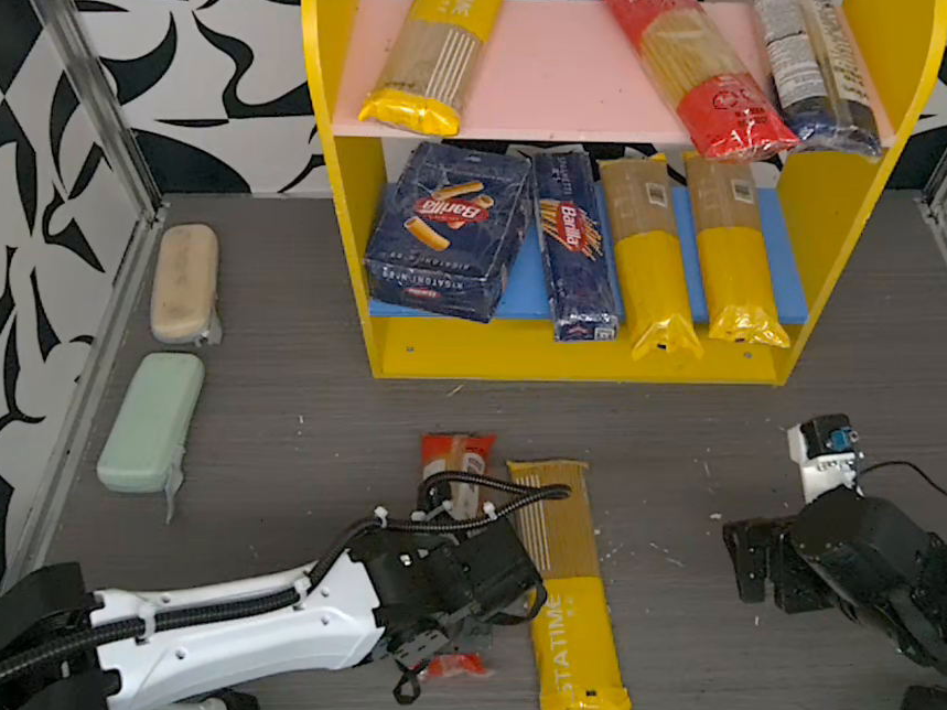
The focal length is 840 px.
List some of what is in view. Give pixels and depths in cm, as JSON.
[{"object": "blue Barilla pasta box", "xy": [443, 229], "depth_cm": 91.7}, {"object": "yellow spaghetti bag with barcode", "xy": [723, 189], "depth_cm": 100.4}, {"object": "blue Barilla spaghetti bag", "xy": [580, 255], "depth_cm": 92.7}, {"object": "plain yellow spaghetti bag", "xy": [643, 202], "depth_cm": 99.1}, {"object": "beige zipper case", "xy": [187, 293], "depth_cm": 107.3}, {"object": "yellow wooden shelf unit", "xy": [566, 229], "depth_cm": 94.4}]
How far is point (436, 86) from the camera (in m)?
0.71
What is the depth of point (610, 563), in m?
0.89
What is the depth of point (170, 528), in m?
0.91
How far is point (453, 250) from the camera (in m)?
0.90
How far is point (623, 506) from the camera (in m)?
0.92
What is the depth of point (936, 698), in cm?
67.9
